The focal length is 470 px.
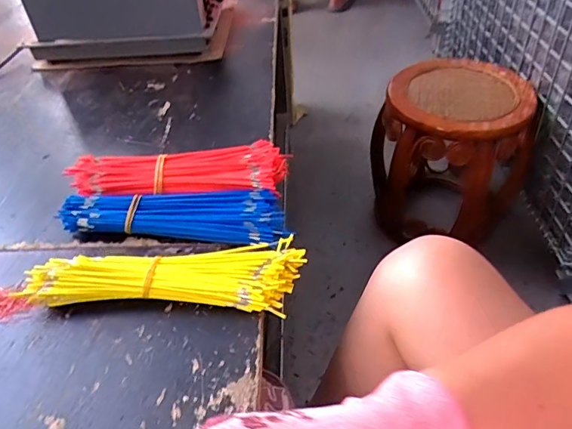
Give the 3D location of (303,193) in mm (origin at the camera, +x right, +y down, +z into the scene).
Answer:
(48, -57, 1293)

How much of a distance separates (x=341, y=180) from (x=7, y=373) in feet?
3.57

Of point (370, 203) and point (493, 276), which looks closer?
point (493, 276)

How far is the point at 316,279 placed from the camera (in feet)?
3.69

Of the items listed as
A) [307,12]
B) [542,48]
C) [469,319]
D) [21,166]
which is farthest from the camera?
[307,12]

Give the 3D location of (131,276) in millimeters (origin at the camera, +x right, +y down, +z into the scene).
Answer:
(-148, 60, 451)

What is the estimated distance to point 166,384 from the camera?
15.65 inches

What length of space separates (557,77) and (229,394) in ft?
2.95

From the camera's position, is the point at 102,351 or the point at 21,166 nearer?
the point at 102,351

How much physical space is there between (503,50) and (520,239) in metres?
0.46

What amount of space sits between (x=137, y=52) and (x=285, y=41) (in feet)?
1.90

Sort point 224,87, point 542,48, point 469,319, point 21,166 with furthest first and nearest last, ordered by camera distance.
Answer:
point 542,48
point 224,87
point 21,166
point 469,319

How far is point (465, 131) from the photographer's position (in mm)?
922

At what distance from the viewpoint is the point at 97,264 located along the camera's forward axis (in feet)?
1.53

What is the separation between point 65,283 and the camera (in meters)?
0.45

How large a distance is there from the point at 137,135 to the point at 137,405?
402mm

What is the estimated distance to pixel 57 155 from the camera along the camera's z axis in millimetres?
649

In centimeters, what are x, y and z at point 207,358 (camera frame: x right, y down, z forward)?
(-6.9, 12.6, 41.2)

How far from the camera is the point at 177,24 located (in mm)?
814

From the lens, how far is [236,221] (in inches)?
20.18

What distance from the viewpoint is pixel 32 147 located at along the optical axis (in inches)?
26.39

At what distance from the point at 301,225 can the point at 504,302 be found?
2.716 ft

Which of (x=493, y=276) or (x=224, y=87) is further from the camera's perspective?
(x=224, y=87)
